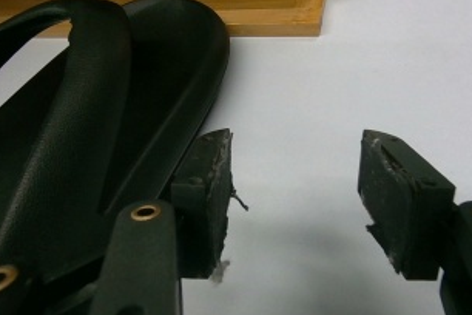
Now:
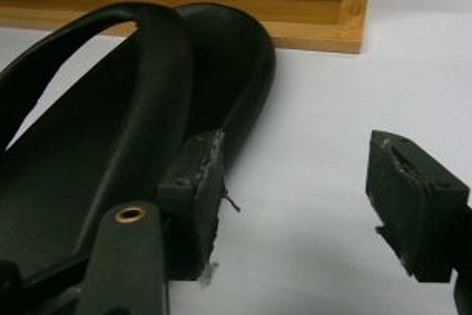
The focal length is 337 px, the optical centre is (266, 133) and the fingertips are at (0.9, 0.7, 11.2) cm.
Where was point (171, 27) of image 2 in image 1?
[108, 20]
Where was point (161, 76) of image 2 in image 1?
[91, 71]
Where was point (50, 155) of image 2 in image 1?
out of view
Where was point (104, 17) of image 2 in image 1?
[37, 15]
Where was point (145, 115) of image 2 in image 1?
[71, 112]
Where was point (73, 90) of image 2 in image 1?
[17, 94]
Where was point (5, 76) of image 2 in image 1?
out of view
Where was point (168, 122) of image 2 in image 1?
[100, 118]
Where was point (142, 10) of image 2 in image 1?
[78, 5]
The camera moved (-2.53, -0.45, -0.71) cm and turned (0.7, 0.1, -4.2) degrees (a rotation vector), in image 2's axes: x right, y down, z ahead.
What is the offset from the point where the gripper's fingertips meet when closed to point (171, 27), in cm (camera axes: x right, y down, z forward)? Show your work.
Match in image 1: (108, 20)
Lens distortion: small
Corrected for the turn = (108, 20) rotated by (-0.7, -0.1, 4.2) degrees = (116, 13)
Disparity in x = 116 - 171 = -55 px
Pixels from centre = 116 - 266 = -150 px
Depth = (focal length * move right - pixels from centre * move ahead) / disparity = (337 * (-2.53) - (-150) * (-0.71)) / (-55) = (-852.61 - 106.5) / (-55) = -959.11 / (-55) = 17.4 cm
Right of the camera = (x - centre x) * depth / focal length = (171 - 266) * 17.4 / 337 = -4.9 cm
Down from the camera = (y - centre y) * depth / focal length = (27 - 133) * 17.4 / 337 = -5.5 cm
From the fingertips = (right, down, depth) - fingertips = (-4.9, -5.5, 17.4) - (0.9, 0.7, 11.2) = (-5.8, -6.2, 6.2) cm
Is that point where the fingertips would close? no
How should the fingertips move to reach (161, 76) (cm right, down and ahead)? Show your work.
Match in image 1: (91, 71)
Lens distortion: small
Corrected for the turn = (91, 71) rotated by (-0.7, -0.1, 4.2) degrees = (96, 63)
Disparity in x = 96 - 161 = -65 px
Pixels from centre = 96 - 266 = -170 px
Depth = (focal length * move right - pixels from centre * move ahead) / disparity = (337 * (-2.53) - (-170) * (-0.71)) / (-65) = (-852.61 - 120.7) / (-65) = -973.31 / (-65) = 15.0 cm
Right of the camera = (x - centre x) * depth / focal length = (161 - 266) * 15.0 / 337 = -4.7 cm
Down from the camera = (y - centre y) * depth / focal length = (76 - 133) * 15.0 / 337 = -2.5 cm
From the fingertips = (right, down, depth) - fingertips = (-4.7, -2.5, 15.0) - (0.9, 0.7, 11.2) = (-5.6, -3.2, 3.8) cm
Is that point where the fingertips would close? no
